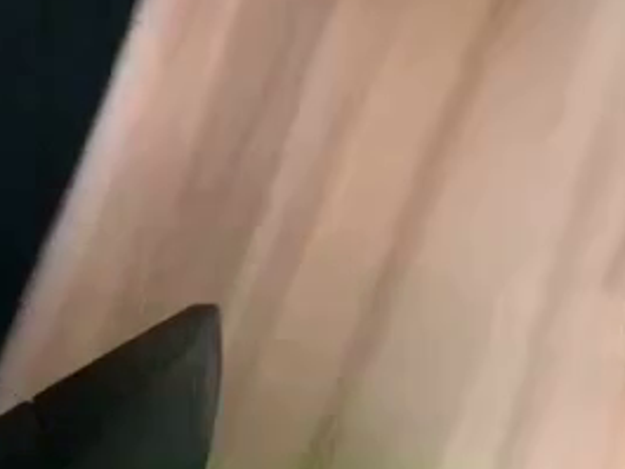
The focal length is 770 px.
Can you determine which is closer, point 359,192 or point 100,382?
point 100,382

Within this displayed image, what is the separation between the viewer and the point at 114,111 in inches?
5.20

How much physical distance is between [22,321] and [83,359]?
0.038 feet

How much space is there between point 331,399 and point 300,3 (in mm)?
71

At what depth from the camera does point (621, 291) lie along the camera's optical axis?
0.478 ft

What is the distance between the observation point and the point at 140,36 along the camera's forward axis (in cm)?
13.2

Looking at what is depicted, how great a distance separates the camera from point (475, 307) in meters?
0.142

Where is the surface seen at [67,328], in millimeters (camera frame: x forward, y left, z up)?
(132, 41, -16)

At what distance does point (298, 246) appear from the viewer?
13.7 cm

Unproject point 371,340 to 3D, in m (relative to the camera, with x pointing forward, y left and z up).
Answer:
(0.139, -0.011, -0.019)

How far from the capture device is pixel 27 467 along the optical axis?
63 millimetres

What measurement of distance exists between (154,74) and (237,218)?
1.11 inches

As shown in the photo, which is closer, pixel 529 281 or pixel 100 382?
pixel 100 382

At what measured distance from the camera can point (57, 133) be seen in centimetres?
12.8

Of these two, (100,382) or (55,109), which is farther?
(55,109)

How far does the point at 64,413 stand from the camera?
73mm

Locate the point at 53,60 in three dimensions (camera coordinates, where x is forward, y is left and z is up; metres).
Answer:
(0.128, 0.042, 0.029)

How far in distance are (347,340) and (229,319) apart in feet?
0.070

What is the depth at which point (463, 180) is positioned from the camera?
141mm

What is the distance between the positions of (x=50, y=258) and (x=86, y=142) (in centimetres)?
2.0

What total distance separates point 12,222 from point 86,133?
1.8cm
